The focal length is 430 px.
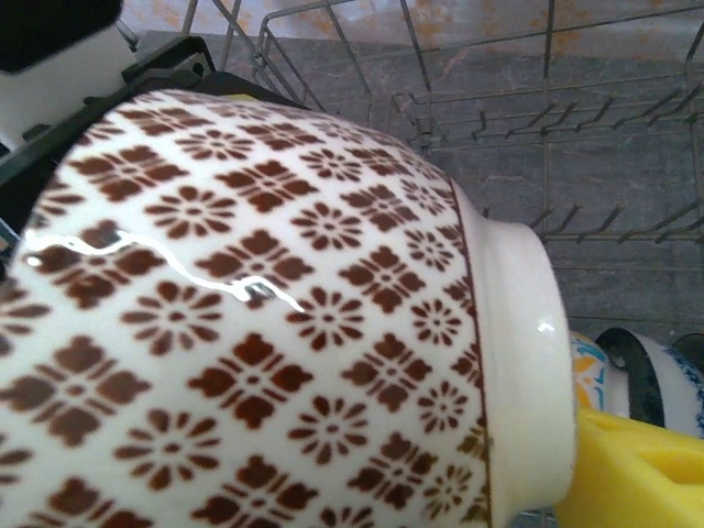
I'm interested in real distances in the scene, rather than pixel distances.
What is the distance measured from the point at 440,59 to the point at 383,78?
6.9 centimetres

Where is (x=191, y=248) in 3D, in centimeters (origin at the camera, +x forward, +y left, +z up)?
(5.0, 1.9, 0.1)

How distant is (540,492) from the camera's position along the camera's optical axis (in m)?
0.07

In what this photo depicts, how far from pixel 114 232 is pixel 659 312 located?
0.40 meters

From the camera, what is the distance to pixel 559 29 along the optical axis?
16.57 inches

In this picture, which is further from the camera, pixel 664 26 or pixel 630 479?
pixel 664 26

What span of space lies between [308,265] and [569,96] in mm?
464

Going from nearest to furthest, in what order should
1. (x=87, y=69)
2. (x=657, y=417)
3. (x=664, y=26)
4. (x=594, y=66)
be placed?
(x=87, y=69), (x=657, y=417), (x=664, y=26), (x=594, y=66)

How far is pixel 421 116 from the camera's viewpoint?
47.9cm

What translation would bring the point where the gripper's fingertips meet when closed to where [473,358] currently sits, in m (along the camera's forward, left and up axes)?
(-0.036, -0.015, 0.022)

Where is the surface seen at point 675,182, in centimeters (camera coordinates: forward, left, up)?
(36.9, -27.7, 6.8)

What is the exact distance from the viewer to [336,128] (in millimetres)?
71

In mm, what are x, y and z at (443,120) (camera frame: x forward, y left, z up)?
(469, -95, 153)

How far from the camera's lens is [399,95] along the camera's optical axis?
0.49 metres

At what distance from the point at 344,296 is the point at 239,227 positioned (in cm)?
1.5

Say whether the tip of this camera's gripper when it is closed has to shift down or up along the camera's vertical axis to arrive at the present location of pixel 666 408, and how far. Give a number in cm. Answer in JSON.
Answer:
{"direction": "down", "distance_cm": 4.1}

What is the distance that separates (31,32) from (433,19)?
1.492ft

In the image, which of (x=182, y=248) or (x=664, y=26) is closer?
(x=182, y=248)

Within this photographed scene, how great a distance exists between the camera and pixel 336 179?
6.1 cm

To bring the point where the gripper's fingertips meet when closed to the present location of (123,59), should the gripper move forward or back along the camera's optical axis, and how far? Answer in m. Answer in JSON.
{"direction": "forward", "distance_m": 0.047}

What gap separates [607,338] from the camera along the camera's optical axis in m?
0.28

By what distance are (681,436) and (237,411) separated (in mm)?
77

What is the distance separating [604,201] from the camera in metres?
0.38

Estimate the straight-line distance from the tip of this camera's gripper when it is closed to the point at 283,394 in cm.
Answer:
5.2

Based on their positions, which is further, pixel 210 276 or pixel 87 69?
pixel 87 69

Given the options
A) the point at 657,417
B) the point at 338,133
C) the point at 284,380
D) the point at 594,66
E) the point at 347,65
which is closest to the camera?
the point at 284,380

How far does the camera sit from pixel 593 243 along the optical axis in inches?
14.85
